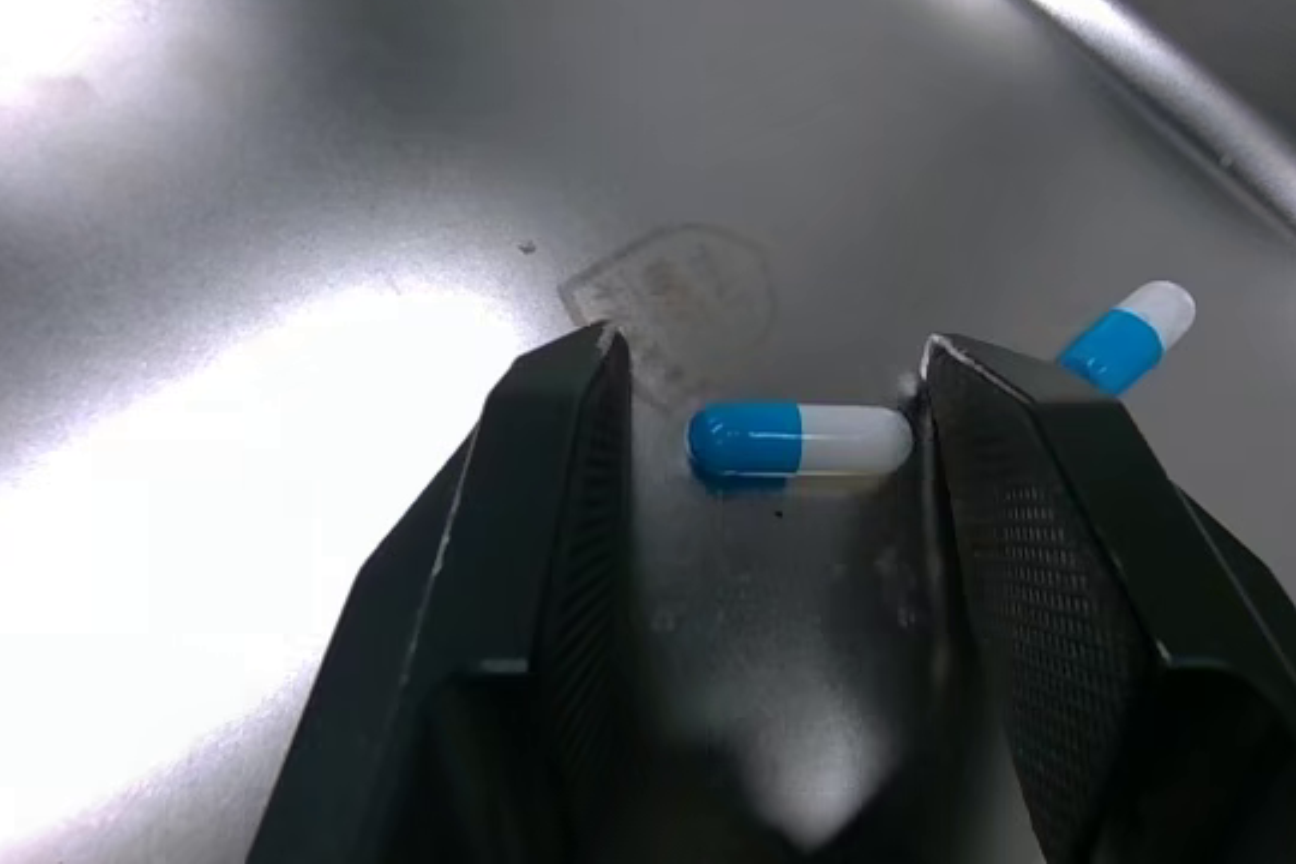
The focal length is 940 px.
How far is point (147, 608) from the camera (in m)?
0.09
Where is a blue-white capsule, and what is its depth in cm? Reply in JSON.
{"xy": [762, 445], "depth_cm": 9.8}
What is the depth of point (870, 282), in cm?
11.2
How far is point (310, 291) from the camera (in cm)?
10.4
